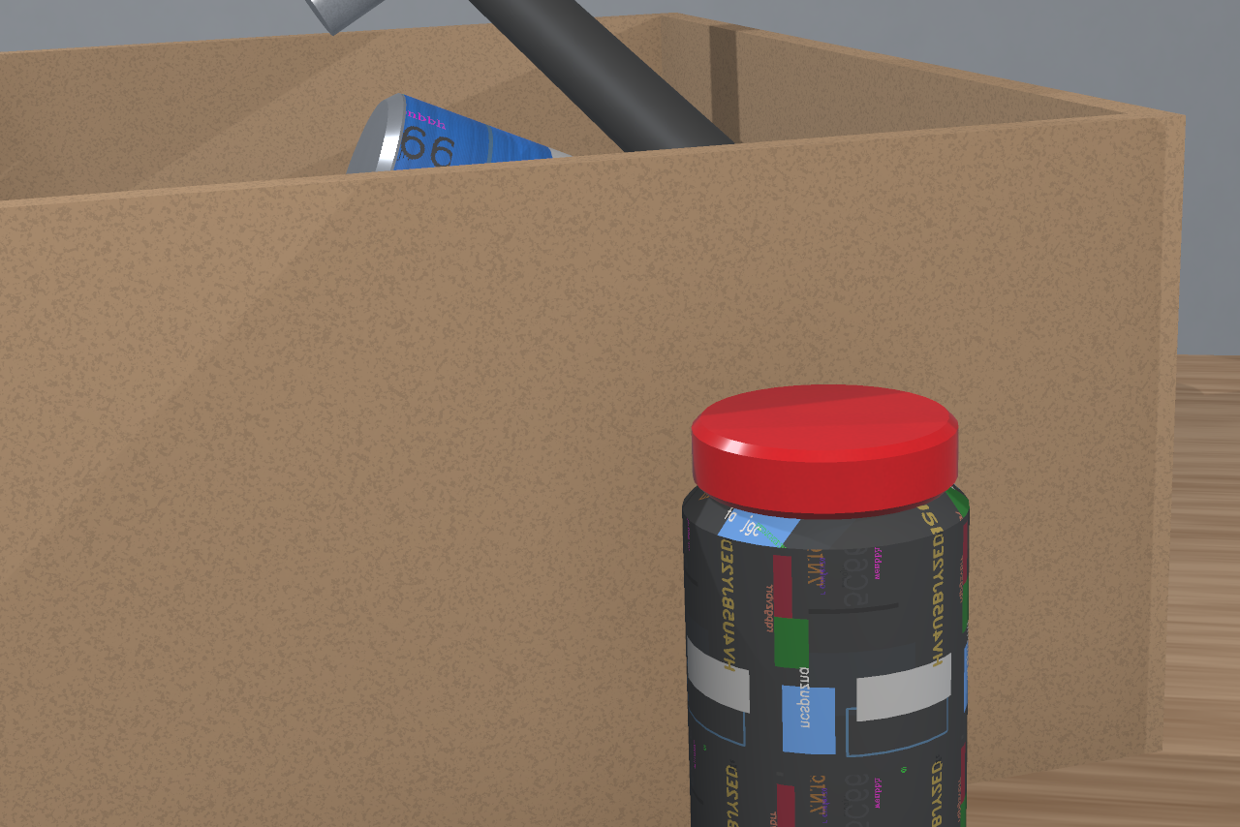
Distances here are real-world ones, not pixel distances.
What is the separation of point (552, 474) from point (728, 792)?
0.281ft

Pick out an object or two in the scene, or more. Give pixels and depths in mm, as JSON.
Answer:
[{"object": "jar", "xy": [826, 611], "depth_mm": 431}]

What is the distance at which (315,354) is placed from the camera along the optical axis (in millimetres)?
463

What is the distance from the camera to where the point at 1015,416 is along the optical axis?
51.9cm

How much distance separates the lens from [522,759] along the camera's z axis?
0.502 meters

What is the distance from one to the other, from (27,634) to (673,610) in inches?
5.94

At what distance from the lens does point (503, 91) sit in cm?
85.9

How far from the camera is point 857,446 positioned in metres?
0.428

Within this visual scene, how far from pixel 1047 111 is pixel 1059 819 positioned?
18.7cm

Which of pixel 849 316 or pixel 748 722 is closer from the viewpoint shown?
pixel 748 722

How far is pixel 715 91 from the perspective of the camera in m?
0.814

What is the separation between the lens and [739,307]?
0.490 metres

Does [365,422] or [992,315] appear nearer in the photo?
[365,422]

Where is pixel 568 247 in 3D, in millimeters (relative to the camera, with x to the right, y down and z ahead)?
(-12, -38, 474)

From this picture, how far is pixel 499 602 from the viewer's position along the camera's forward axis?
1.609ft

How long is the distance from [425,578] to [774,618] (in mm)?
92

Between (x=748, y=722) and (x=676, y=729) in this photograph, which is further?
(x=676, y=729)

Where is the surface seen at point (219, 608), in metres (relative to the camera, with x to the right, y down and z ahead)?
(-0.091, 0.044, 0.471)
